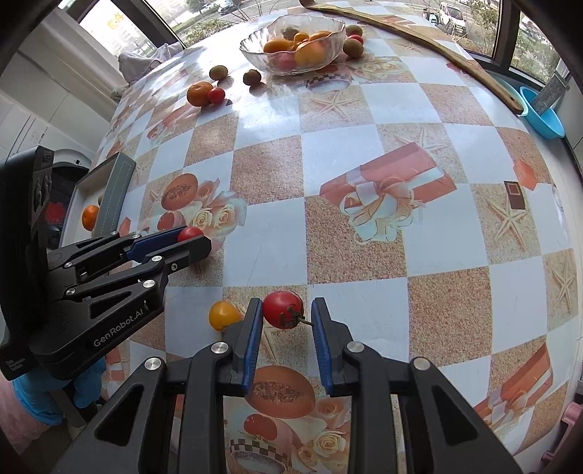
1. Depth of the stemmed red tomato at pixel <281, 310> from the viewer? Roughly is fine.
5 inches
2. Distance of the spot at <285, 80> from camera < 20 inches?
yes
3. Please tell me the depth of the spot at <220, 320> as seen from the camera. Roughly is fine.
6 inches
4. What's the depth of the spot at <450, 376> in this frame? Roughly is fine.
4 inches
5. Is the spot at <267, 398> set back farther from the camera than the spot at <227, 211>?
no
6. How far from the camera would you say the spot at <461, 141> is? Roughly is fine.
5 inches
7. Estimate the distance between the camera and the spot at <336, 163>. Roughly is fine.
6 inches
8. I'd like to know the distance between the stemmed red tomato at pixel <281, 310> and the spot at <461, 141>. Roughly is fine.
8 inches
